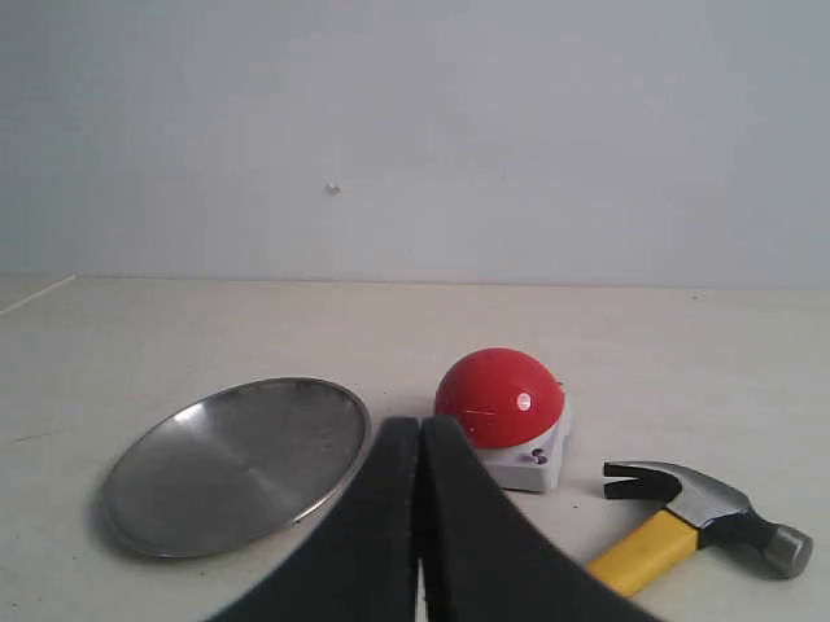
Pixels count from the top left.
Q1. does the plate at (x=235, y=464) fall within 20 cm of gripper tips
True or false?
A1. false

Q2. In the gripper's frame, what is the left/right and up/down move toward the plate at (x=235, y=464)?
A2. 13.2 cm to the left, then 22.1 cm down

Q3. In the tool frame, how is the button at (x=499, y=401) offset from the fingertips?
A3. 5.7 cm to the right, then 13.7 cm down, then 25.5 cm forward

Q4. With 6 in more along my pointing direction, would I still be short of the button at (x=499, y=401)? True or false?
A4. true

